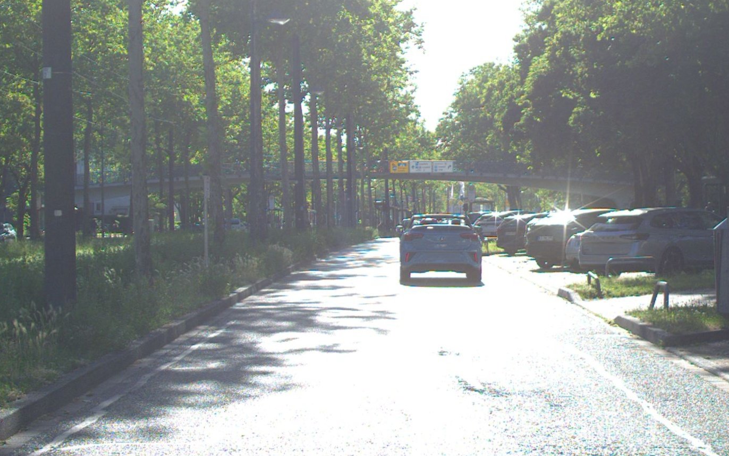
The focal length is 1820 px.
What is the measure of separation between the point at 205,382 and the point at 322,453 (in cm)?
475

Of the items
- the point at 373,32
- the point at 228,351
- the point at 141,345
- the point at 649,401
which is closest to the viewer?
the point at 649,401

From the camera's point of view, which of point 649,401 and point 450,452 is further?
point 649,401

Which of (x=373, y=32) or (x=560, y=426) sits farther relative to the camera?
(x=373, y=32)

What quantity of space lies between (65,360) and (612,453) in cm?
591

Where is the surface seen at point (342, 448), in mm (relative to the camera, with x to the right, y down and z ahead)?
(-143, 1435, 11917)

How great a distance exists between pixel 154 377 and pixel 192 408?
264 centimetres

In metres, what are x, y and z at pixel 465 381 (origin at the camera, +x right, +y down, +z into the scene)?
(0.92, 1.39, 16.56)

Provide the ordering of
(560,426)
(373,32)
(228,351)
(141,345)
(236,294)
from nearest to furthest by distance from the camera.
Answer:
(560,426) → (141,345) → (228,351) → (236,294) → (373,32)

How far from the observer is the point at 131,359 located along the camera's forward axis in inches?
678

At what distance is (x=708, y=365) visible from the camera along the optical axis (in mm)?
18267

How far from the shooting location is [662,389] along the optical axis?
52.9ft

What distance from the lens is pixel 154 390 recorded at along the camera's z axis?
1554 centimetres

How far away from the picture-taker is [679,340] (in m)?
20.3

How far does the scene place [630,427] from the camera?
1323 centimetres

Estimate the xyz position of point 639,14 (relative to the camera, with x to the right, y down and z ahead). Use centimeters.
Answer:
(743, -573, 4909)

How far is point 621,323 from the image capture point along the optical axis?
25.4 metres

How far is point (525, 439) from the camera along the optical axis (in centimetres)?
1246

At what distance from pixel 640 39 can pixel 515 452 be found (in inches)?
1733

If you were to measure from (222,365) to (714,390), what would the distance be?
16.4ft

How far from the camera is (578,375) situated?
56.8ft

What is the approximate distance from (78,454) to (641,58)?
47.3m
